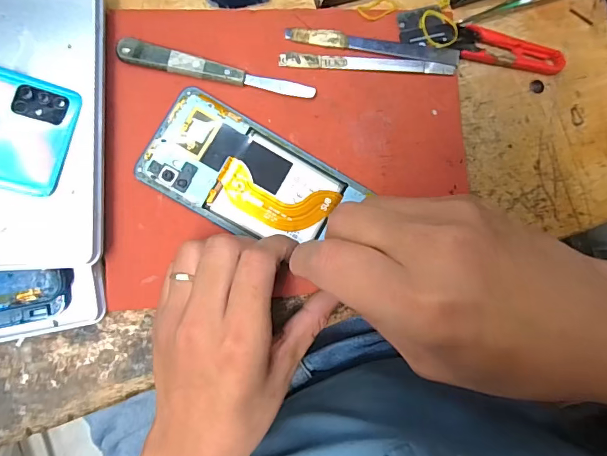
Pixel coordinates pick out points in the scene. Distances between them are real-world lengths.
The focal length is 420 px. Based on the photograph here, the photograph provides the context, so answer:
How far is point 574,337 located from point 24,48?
337 mm

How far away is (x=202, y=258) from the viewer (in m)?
0.25

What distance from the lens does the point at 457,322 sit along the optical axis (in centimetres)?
15.7

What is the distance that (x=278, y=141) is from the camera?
28.8 centimetres

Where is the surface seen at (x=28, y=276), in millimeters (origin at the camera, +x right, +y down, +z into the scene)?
(-170, 29, 266)

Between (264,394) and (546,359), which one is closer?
(546,359)

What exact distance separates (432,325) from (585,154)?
0.849ft

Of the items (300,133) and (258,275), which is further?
(300,133)

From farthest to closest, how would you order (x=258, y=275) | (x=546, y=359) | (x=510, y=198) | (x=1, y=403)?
(x=510, y=198) → (x=1, y=403) → (x=258, y=275) → (x=546, y=359)

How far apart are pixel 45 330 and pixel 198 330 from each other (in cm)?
12.2

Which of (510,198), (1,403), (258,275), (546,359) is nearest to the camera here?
(546,359)

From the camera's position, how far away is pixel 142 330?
11.38 inches

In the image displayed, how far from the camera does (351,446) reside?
30.3 cm

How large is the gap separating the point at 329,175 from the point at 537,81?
184 mm

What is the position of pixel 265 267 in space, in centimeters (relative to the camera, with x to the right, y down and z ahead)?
(-2.1, 2.1, 23.6)

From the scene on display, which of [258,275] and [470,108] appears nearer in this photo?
[258,275]

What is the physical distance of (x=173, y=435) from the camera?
0.823ft

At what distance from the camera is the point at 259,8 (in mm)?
296

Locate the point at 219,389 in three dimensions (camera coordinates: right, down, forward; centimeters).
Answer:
(-4.4, 8.4, 23.2)

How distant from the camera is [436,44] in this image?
30.2 cm

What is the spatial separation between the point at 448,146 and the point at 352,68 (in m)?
0.09

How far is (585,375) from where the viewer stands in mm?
165

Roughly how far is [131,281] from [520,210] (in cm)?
28.5
